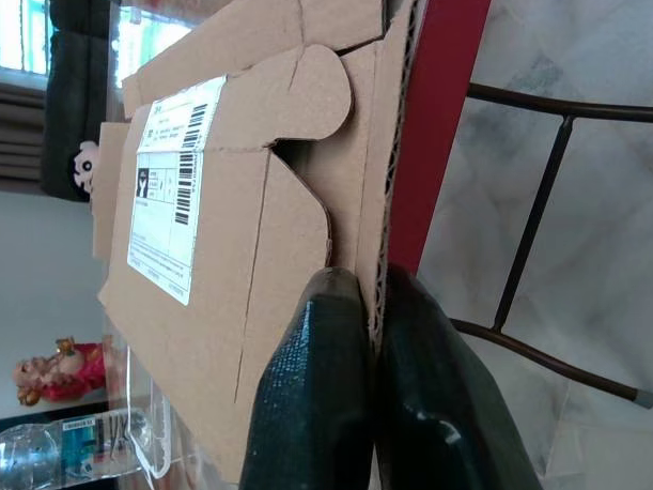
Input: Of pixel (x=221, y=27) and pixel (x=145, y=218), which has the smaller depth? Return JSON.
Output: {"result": "pixel (x=221, y=27)"}
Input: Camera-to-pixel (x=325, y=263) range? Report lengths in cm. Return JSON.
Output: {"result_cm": 10.5}
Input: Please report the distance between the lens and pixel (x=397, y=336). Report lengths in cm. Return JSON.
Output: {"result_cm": 6.5}
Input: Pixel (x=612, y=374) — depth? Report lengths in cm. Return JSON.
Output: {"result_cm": 71.7}
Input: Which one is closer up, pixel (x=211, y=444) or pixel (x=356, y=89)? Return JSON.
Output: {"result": "pixel (x=356, y=89)"}
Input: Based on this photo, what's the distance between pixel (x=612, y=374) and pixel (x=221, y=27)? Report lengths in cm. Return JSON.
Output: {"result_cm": 81.4}
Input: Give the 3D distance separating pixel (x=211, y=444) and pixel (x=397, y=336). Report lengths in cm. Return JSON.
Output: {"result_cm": 10.4}
